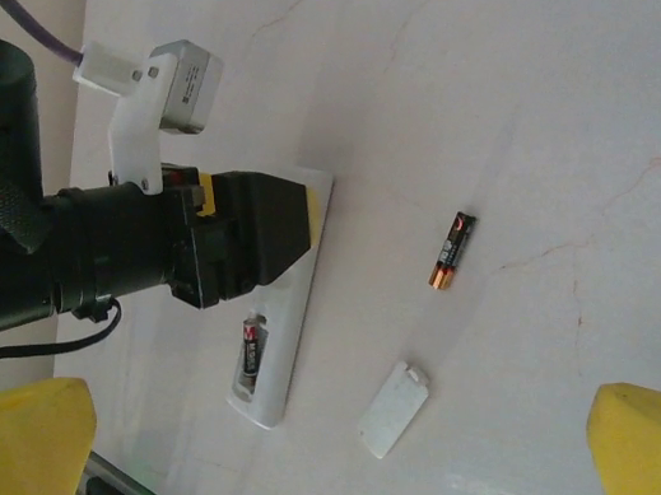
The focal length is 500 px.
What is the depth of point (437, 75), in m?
0.288
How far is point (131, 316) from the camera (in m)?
0.523
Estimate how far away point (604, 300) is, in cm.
21.8
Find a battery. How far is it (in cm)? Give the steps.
Pixel: (461, 228)
Edge pixels: (437, 287), (466, 216)
Apparent size = sqrt((466 - 437)^2 + (287 - 216)^2) = 77 px
True size ≈ 4.1 cm
Distance = focal length * true size / apparent size = 500 * 4.1 / 77 = 26.6 cm
